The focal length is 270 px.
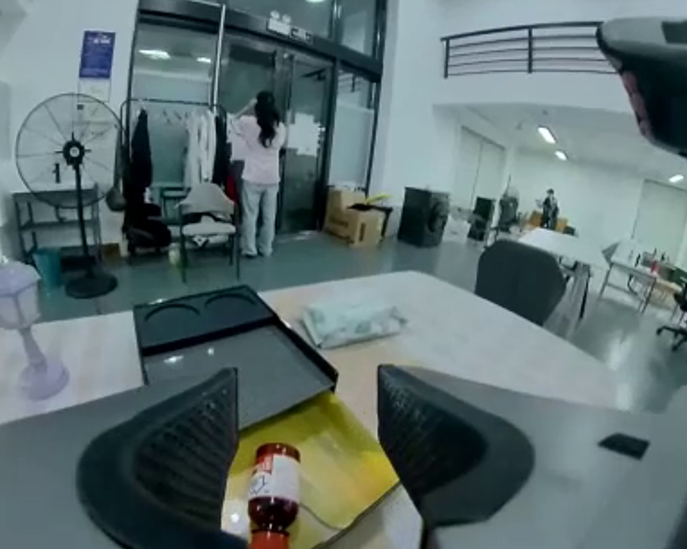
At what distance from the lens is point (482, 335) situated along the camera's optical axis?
2.101 feet

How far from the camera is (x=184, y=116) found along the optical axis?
233.5 centimetres

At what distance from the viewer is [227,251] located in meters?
3.044

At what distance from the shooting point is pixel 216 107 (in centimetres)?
261.4

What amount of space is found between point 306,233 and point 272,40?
2.900 m

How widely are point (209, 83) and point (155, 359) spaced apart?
3.508m

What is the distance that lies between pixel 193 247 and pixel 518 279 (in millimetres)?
3102

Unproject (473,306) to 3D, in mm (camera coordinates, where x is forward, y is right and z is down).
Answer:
(780, 382, 100)

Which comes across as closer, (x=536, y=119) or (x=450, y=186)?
(x=536, y=119)

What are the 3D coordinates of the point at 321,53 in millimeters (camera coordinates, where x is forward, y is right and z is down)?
(3243, -246, -3272)

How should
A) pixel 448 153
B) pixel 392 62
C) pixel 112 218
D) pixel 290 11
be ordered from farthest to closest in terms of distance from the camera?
pixel 448 153, pixel 392 62, pixel 290 11, pixel 112 218

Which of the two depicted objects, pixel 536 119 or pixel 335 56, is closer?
pixel 335 56

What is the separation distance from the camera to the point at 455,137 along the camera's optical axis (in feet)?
18.727

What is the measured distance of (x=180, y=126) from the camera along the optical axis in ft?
7.826

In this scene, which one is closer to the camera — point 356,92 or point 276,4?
point 276,4

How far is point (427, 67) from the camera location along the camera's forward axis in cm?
432.5

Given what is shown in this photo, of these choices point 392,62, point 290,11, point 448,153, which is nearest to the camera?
point 290,11

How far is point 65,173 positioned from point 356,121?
424.3 cm

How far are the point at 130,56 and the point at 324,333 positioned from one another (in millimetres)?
3298

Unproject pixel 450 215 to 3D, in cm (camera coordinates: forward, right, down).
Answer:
(540.5, 222.1, -117.9)

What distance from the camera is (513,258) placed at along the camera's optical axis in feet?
4.302

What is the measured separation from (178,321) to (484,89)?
19.216 feet

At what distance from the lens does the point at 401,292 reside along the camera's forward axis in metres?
0.807
